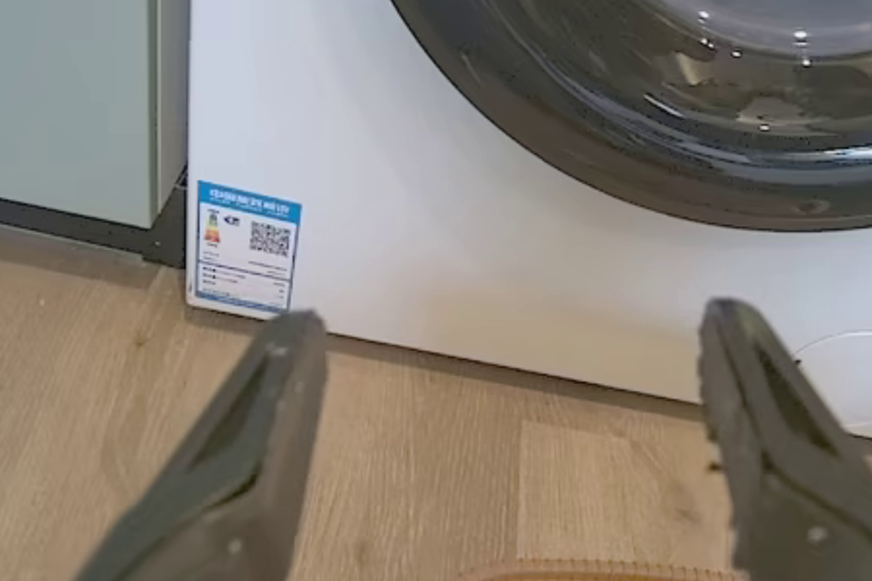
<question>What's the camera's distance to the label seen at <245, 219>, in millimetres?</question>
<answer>Around 625 millimetres</answer>
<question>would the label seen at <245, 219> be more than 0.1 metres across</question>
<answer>No</answer>
